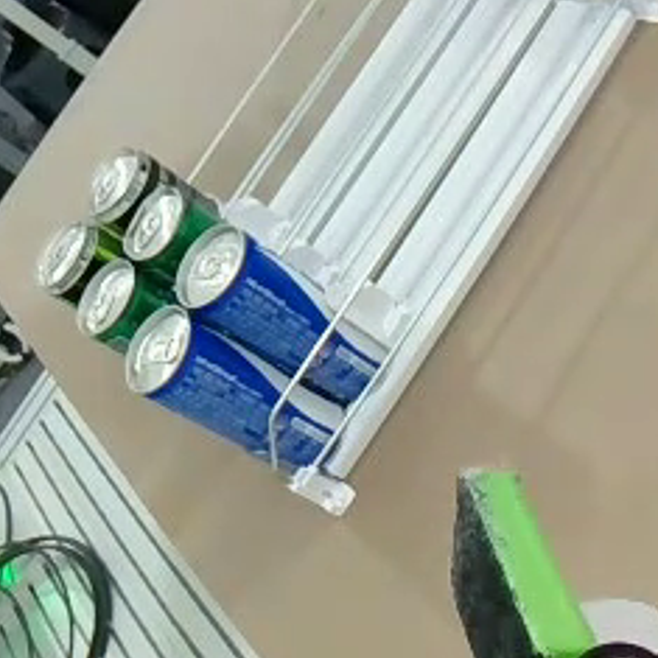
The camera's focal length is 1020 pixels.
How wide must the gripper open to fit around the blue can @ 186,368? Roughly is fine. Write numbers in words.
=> five centimetres
